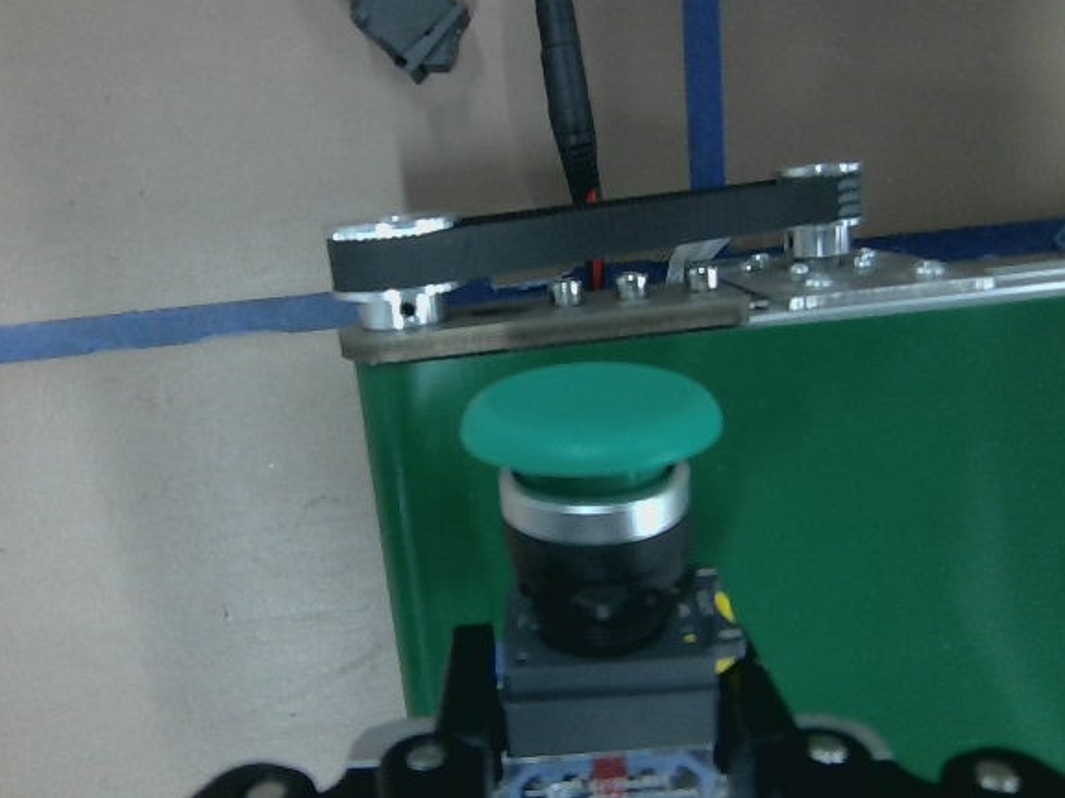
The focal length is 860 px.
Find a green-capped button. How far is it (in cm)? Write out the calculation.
Location: (596, 425)
Opposite edges: (461, 427), (720, 427)
Span in pixels = 720 - 461 = 259 px
True span: about 4.2 cm
Distance from the camera = focal length * true span / span in pixels = 860 * 4.2 / 259 = 13.9 cm
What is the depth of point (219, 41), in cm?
21.7
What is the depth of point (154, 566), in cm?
24.9
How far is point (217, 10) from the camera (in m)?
0.215
